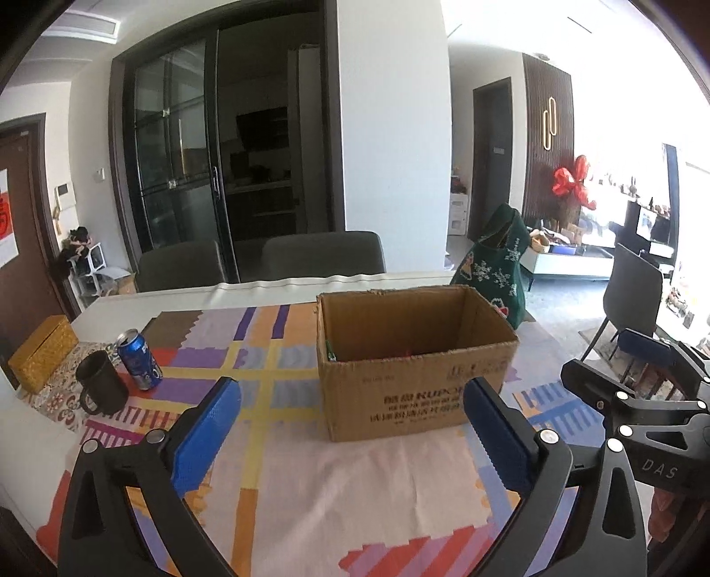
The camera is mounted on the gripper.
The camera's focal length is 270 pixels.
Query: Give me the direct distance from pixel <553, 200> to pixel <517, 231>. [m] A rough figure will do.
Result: 2.47
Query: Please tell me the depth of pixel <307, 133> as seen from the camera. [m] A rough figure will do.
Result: 1.35
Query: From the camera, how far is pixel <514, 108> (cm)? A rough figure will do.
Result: 179
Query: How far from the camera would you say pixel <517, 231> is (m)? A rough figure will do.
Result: 0.45
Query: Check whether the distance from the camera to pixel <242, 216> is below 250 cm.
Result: no
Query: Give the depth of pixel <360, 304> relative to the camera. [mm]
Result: 387
